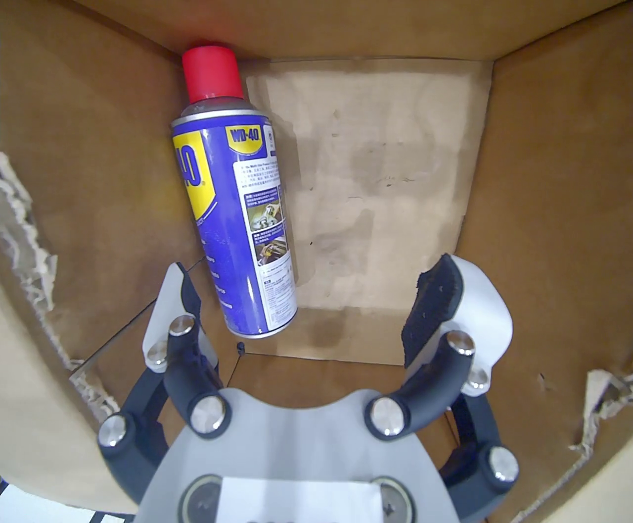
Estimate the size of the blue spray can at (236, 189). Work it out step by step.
Actual size ~ 18.9 cm
Edge pixels: (199, 46), (274, 333)
Size in the image = sqrt((274 - 199)**2 + (333 - 46)**2) = 297 px
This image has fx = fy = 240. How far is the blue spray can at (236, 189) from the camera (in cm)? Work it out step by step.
Depth = focal length * actual size / size in the image = 240 * 18.9 / 297 = 15.3 cm
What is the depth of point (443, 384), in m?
0.061
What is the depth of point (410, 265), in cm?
21.4
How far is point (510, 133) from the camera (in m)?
0.139
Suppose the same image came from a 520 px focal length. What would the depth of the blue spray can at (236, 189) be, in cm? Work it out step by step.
Depth = focal length * actual size / size in the image = 520 * 18.9 / 297 = 33.1 cm
